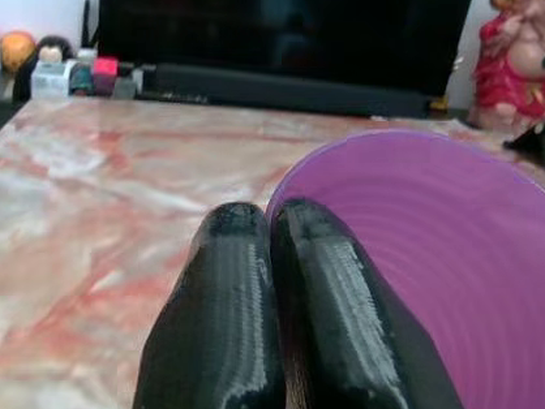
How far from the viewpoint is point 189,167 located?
596 mm

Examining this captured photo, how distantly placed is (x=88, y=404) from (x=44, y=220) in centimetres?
21.5

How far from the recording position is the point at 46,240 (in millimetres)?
417

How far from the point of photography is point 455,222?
5.32 inches

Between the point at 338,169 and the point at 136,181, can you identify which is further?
the point at 136,181

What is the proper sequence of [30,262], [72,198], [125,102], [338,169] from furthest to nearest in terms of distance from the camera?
[125,102] > [72,198] > [30,262] > [338,169]

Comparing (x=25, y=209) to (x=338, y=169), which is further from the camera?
(x=25, y=209)

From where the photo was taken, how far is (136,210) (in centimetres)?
48.5

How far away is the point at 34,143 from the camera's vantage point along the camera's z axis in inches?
23.56

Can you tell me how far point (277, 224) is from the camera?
0.309ft

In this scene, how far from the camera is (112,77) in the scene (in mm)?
1327

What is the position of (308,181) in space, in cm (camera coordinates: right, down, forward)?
(0.8, -0.5, 12.4)

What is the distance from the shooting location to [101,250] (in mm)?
415

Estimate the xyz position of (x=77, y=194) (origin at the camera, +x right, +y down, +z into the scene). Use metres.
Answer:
(-0.189, -0.009, 0.496)

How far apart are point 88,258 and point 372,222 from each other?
1.037ft

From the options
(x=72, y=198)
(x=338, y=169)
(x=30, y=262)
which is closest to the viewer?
(x=338, y=169)

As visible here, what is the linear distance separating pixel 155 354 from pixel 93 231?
1.315ft

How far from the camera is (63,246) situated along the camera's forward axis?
0.41 meters

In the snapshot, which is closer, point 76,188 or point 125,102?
point 76,188

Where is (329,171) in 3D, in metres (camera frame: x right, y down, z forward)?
(0.013, -0.008, 0.125)

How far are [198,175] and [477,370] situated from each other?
1.540 ft

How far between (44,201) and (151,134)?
0.24 metres

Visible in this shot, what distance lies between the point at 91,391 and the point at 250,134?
521mm
